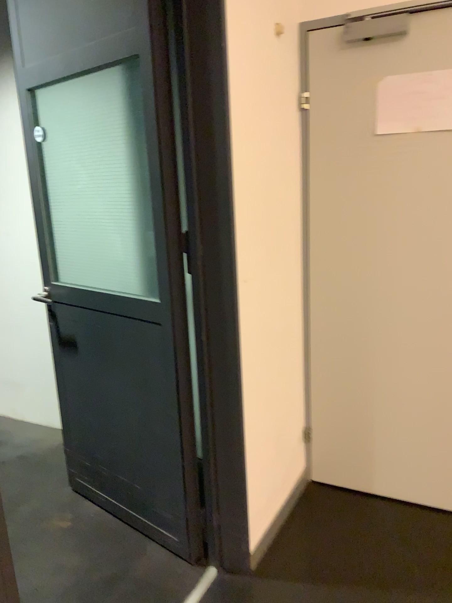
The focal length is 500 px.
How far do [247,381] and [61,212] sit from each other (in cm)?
103

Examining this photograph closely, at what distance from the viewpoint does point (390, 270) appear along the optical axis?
2.08 metres

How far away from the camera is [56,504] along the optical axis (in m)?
2.34

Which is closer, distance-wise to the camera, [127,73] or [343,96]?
[127,73]

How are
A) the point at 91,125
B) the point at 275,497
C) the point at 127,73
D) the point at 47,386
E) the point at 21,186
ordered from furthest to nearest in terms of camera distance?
1. the point at 47,386
2. the point at 21,186
3. the point at 275,497
4. the point at 91,125
5. the point at 127,73

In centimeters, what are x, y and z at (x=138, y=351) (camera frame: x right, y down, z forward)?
(-33, 19, 189)

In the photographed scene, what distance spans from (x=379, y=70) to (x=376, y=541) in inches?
72.9

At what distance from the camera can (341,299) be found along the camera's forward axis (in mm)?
2197

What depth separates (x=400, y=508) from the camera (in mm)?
2217

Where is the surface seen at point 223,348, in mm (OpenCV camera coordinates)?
(-11, 166, 1702)

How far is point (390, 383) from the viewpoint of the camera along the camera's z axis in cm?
218

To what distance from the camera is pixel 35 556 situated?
79.7 inches

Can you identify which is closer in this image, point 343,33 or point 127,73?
point 127,73

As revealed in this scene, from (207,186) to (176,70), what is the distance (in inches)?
14.2

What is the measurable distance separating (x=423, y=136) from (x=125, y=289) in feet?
4.17

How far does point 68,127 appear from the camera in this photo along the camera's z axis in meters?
1.92

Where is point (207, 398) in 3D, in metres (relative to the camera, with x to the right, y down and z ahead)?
(-0.07, 0.35, 1.77)

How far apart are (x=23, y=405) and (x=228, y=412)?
79.1 inches

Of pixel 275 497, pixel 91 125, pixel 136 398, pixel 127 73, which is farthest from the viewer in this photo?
pixel 275 497

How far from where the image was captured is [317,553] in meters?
1.96

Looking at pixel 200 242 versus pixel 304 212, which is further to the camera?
pixel 304 212

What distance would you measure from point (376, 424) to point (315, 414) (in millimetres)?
281

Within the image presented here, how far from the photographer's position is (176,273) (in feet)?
5.60
